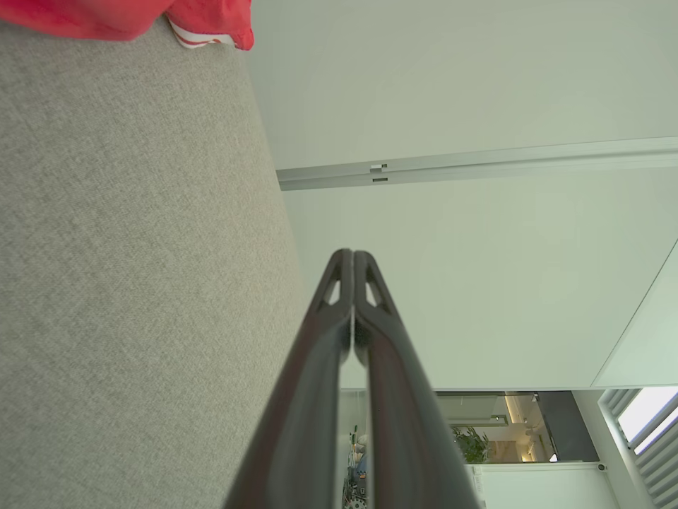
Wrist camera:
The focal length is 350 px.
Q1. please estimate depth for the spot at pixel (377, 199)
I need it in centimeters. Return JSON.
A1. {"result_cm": 78.9}

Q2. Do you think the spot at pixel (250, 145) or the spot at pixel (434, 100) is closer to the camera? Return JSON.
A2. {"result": "spot at pixel (250, 145)"}

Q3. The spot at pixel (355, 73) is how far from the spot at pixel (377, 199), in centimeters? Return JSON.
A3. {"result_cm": 27.5}

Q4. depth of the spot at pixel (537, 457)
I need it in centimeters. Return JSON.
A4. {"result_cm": 356.6}

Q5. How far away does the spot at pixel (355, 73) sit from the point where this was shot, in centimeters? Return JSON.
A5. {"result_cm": 60.4}

